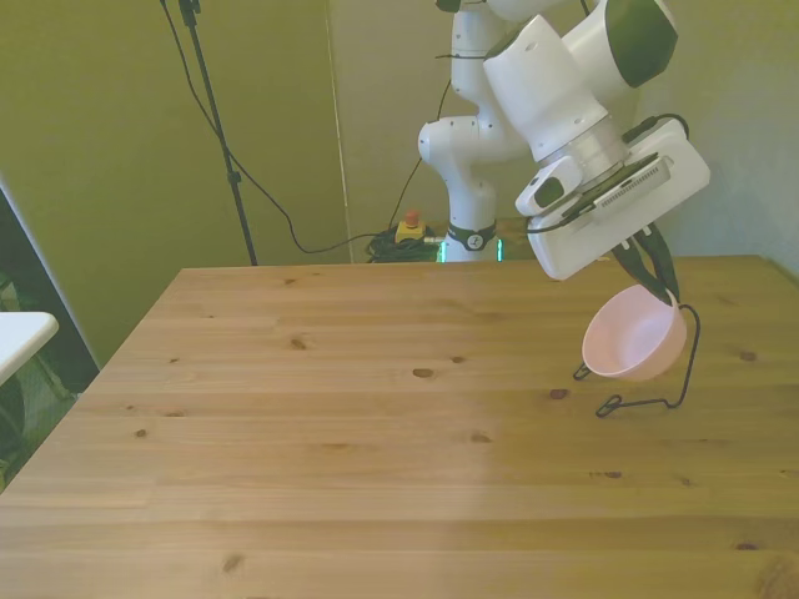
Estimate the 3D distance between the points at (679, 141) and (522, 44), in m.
0.195
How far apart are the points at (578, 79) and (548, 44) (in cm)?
4.5
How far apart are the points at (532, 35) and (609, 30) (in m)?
0.097
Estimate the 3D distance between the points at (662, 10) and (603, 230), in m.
0.225
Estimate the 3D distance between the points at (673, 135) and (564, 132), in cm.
12.0
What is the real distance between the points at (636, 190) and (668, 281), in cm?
11.0
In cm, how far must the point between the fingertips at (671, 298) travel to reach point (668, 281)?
2.6
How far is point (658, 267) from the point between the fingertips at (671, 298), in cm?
4.5
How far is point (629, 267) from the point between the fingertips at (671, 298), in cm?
6.1
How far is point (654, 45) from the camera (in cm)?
50.8
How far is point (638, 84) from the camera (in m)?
0.549
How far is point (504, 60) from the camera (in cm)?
49.9
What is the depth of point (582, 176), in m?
0.508
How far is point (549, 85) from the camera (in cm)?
48.9
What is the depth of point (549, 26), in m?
0.495
